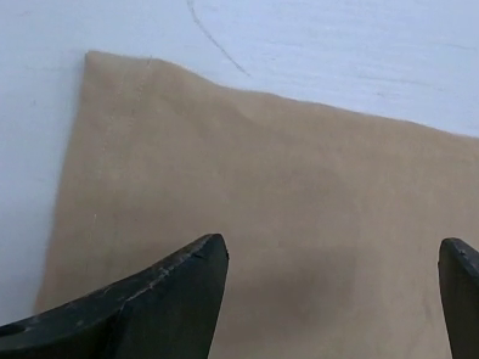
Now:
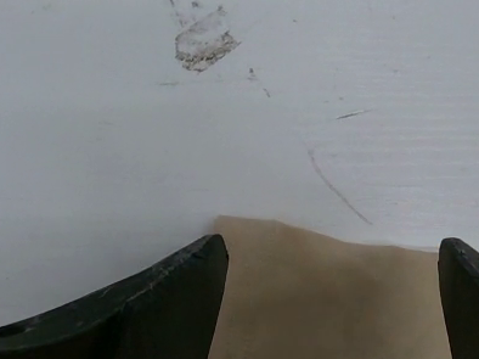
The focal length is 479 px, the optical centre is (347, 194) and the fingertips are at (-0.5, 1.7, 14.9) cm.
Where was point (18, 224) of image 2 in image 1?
out of view
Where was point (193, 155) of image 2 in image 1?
out of view
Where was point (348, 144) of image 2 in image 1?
out of view
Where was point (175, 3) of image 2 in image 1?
out of view
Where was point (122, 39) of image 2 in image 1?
out of view
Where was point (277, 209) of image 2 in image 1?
[153, 50]
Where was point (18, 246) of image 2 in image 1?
out of view
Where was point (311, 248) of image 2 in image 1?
[187, 89]
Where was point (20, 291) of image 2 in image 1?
out of view
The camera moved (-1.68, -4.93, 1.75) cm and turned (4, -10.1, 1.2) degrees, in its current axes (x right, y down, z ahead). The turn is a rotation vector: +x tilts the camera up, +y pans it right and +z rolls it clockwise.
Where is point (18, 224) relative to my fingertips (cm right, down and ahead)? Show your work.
Match in image 1: out of view, so can't triangulate
Depth by eye: about 18.0 cm
Right of the camera = (x - centre x) * depth / focal length = (18 - 347) * 18.0 / 479 = -12.4 cm
Down from the camera = (y - centre y) * depth / focal length = (224 - 194) * 18.0 / 479 = 1.1 cm
From the fingertips = (right, down, depth) - fingertips = (-12.4, 1.1, 18.0) - (-0.5, 1.7, 14.9) = (-11.9, -0.6, 3.1) cm
If I closed now, would that point be between the fingertips? no
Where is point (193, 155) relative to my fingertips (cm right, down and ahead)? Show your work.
Match in image 1: out of view, so can't triangulate
Depth by eye: about 19.5 cm
Right of the camera = (x - centre x) * depth / focal length = (193 - 347) * 19.5 / 479 = -6.3 cm
Down from the camera = (y - centre y) * depth / focal length = (155 - 194) * 19.5 / 479 = -1.6 cm
From the fingertips = (right, down, depth) - fingertips = (-6.3, -1.6, 19.5) - (-0.5, 1.7, 14.9) = (-5.8, -3.3, 4.6) cm
If I closed now, would that point be between the fingertips? no
